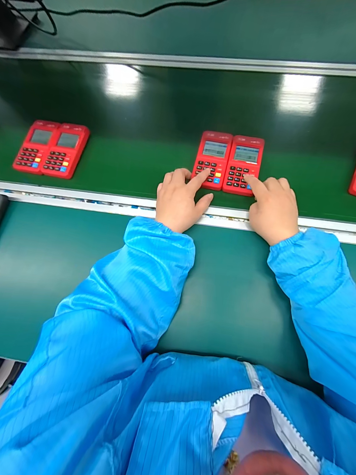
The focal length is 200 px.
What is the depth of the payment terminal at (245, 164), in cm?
43.9
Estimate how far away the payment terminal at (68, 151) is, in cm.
46.8
